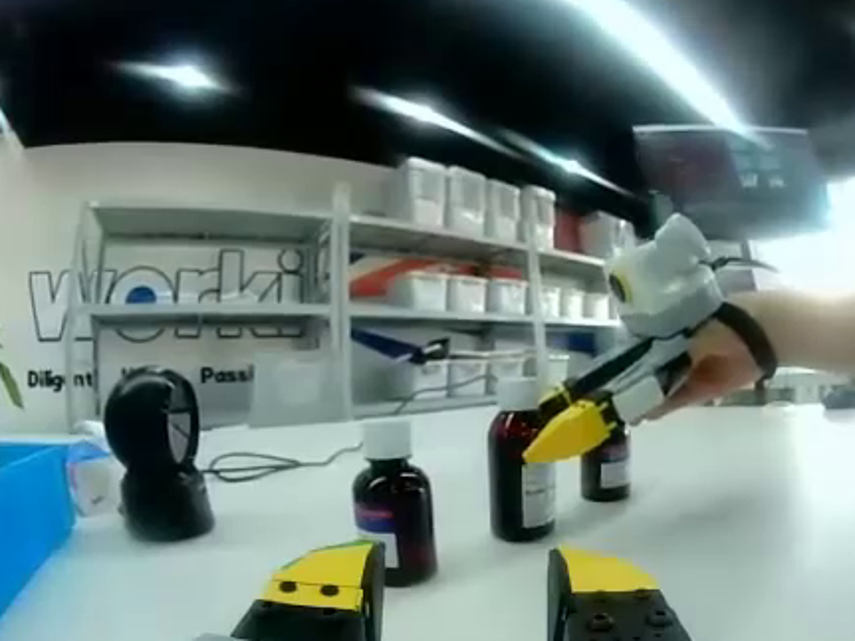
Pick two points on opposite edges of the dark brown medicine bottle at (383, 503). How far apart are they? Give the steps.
Physical size ≈ 4.2 cm
Endpoints: (356, 506), (431, 500)
Size in pixels = √((431 − 356)² + (506 − 500)²) = 75 px
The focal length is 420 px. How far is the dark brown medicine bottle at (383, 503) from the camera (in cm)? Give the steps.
Distance from the camera = focal length × physical size ÷ size in pixels = 420 × 4.2 ÷ 75 = 23.5 cm
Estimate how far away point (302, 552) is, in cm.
26.6
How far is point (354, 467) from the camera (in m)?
0.537
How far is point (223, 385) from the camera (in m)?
2.296
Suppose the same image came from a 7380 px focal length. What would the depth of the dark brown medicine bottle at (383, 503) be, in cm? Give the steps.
Distance from the camera = focal length × physical size ÷ size in pixels = 7380 × 4.2 ÷ 75 = 413.3 cm
